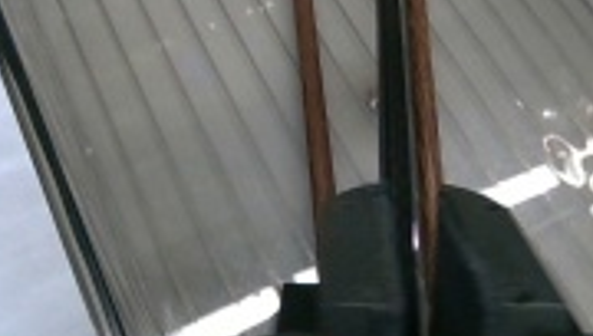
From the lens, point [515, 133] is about 8 inches away.
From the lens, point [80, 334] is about 7 inches away.
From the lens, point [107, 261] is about 7 inches away.
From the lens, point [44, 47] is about 8 inches away.
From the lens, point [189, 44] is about 8 inches away.
